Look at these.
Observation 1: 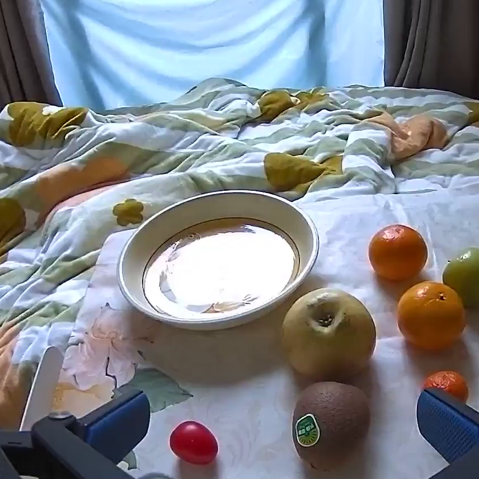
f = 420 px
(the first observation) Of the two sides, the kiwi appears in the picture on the right.
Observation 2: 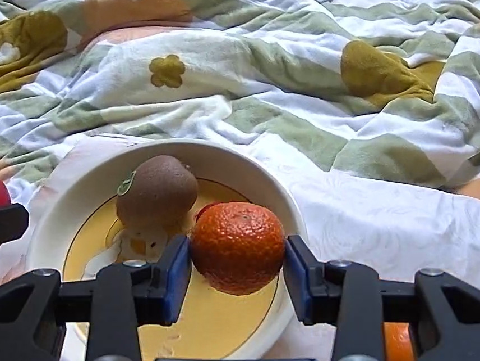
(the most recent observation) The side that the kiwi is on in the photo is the left.
